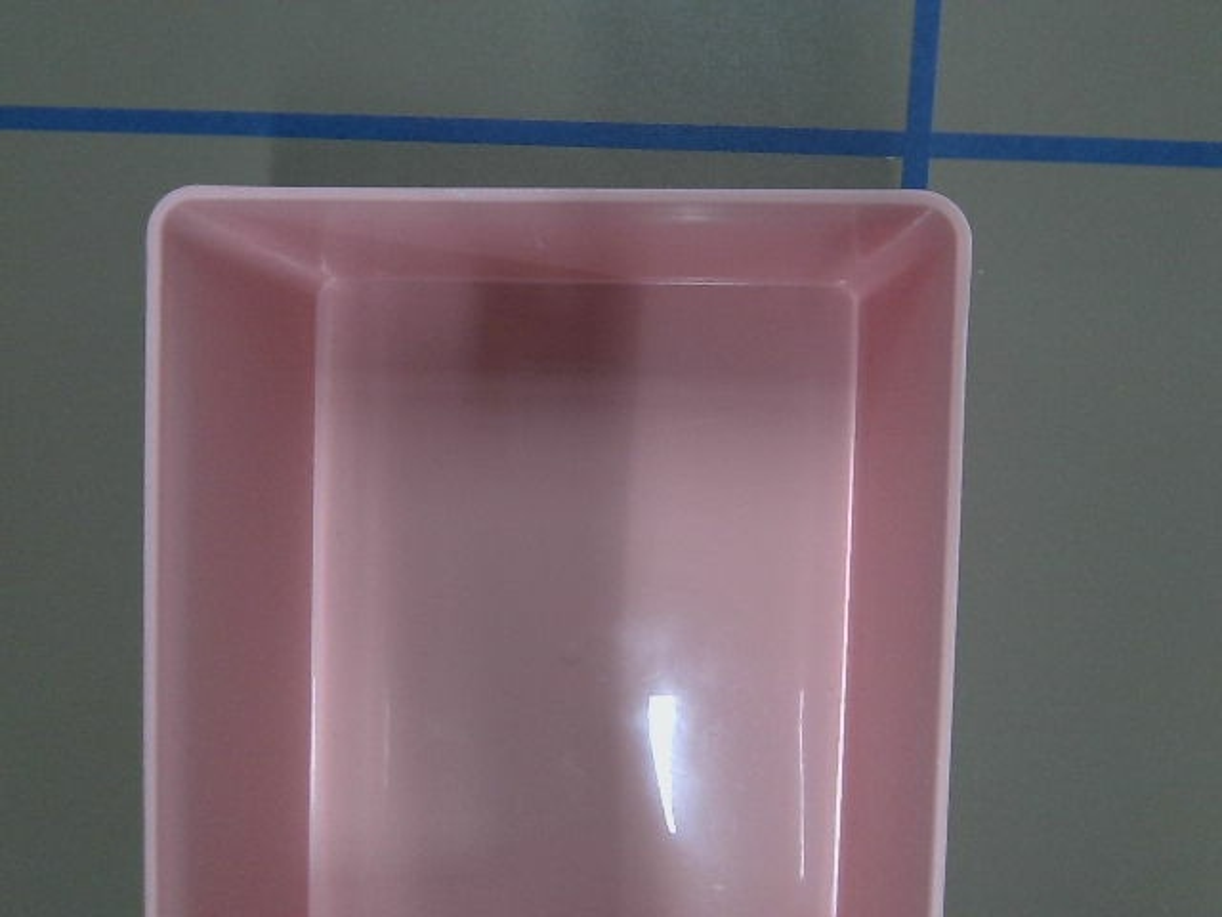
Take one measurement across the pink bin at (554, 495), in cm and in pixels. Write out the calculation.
Actual span ≈ 24.7 cm
Edges: (148, 551), (955, 556)
Span in the image = √((955 - 148)² + (556 - 551)²) = 807 px
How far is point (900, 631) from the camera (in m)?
0.300
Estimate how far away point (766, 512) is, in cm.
35.9
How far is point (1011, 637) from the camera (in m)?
0.356
